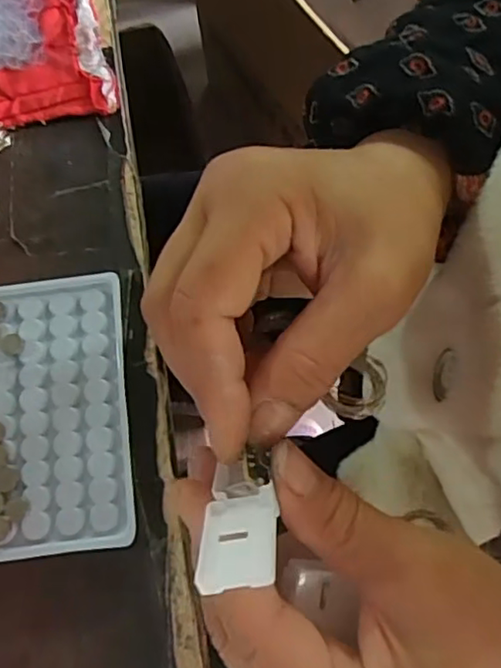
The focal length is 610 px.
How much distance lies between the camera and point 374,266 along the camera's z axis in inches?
7.07

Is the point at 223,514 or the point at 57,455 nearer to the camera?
the point at 223,514

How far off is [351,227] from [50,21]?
0.903 feet

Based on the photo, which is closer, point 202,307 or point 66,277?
point 202,307

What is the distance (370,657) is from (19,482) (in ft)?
0.61

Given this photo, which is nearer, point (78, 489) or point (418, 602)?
point (418, 602)

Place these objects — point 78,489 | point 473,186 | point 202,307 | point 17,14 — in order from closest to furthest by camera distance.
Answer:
1. point 202,307
2. point 473,186
3. point 78,489
4. point 17,14

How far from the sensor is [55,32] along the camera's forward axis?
0.35 metres

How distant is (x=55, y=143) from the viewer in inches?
13.38

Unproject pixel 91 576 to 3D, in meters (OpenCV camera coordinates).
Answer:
(-0.076, 0.113, 0.305)

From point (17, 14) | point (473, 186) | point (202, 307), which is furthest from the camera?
point (17, 14)

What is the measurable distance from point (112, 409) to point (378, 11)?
0.95 metres

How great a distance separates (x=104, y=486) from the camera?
0.30m

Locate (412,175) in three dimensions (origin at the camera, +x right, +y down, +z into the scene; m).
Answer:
(0.054, -0.053, 0.199)

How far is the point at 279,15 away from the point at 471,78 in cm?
46.9

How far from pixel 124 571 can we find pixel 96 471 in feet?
0.16

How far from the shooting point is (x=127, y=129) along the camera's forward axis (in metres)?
0.34

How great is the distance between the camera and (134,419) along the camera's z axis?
1.020 feet

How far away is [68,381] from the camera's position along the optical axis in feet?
1.02

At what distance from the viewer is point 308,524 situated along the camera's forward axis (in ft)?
0.60

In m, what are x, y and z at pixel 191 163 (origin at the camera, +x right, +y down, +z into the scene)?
(-0.095, -0.277, 0.961)

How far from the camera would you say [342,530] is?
183mm

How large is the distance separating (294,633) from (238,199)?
121mm
